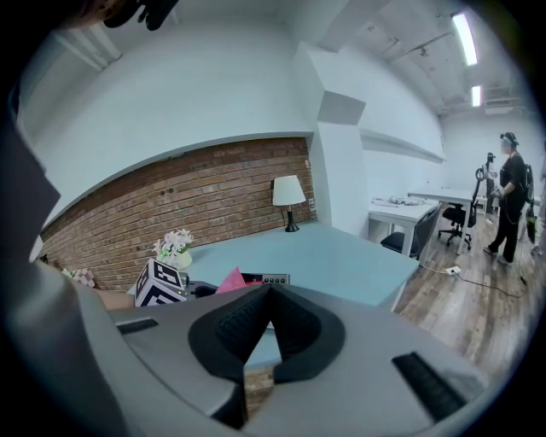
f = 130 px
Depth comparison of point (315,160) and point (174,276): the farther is point (315,160).
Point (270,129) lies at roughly seven hundred twenty millimetres from the camera.
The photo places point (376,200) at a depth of one thousand one hundred sixty-four millimetres.
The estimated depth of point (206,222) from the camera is eight hundred forty-four millimetres.
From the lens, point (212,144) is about seven hundred sixteen millimetres away.
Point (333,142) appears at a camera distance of seven hundred seventy-seven millimetres.
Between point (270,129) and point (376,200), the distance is one thousand two hundred seventy-five millimetres.
